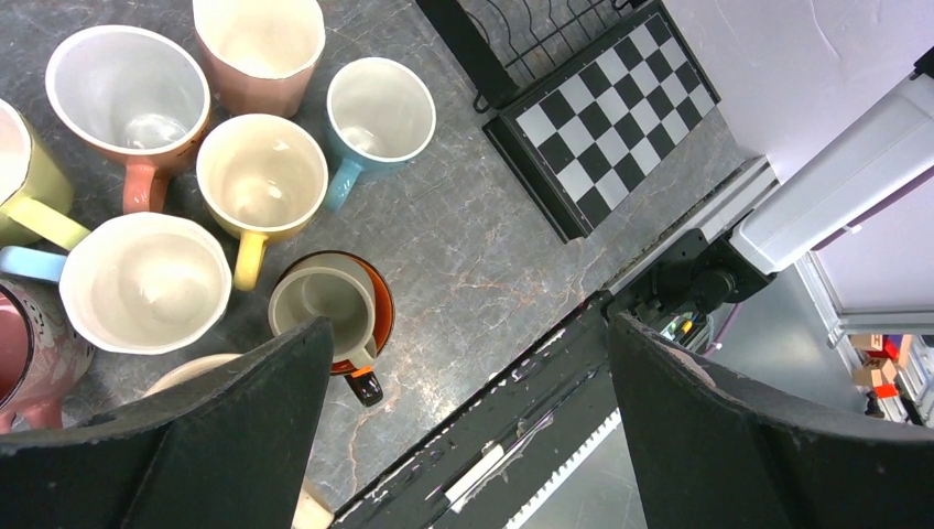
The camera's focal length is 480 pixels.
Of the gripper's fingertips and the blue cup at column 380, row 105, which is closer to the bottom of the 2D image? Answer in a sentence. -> The gripper's fingertips are closer to the bottom edge than the blue cup at column 380, row 105.
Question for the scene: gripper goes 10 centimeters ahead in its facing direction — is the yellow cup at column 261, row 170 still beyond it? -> Yes.
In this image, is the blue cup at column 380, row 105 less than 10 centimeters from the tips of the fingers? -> No.
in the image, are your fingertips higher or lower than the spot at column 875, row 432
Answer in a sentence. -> In the image, the fingertips appear higher than the spot at column 875, row 432.
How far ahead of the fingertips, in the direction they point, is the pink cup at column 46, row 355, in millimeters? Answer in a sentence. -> The remaining forward travel before the fingers are even with the pink cup at column 46, row 355 is 45 millimeters.
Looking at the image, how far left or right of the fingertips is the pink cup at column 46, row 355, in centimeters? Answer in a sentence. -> The lateral move that lines the hand up with the pink cup at column 46, row 355 is 22.8 centimeters to the left.
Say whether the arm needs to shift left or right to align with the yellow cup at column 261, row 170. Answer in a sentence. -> From the hand's current position, the yellow cup at column 261, row 170 is to the left.
